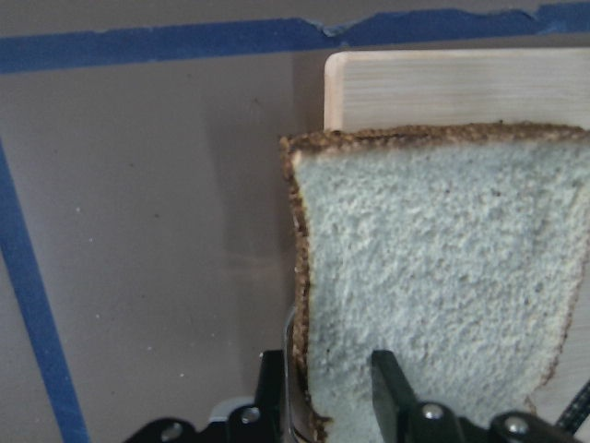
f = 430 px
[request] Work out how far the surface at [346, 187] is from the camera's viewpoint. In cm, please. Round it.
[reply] It's about 13 cm away.
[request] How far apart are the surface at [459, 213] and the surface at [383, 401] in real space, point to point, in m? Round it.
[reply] About 0.06 m, straight-line.
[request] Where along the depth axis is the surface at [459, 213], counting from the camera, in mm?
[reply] Maybe 137 mm.
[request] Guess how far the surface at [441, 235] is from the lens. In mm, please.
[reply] That's 138 mm.
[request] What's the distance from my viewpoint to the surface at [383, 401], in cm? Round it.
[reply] I'd say 14 cm.
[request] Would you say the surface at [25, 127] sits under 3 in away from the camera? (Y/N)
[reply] N
